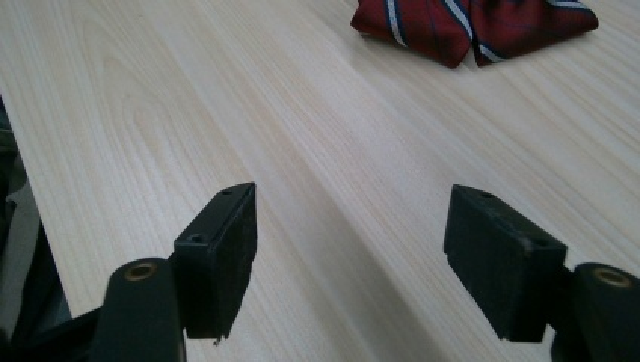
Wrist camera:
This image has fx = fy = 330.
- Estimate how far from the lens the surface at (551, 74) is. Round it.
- 18 cm or so.
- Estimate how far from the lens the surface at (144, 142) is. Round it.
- 19 cm or so.
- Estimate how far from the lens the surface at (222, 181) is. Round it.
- 17 cm or so.
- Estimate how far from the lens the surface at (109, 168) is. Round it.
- 18 cm or so.
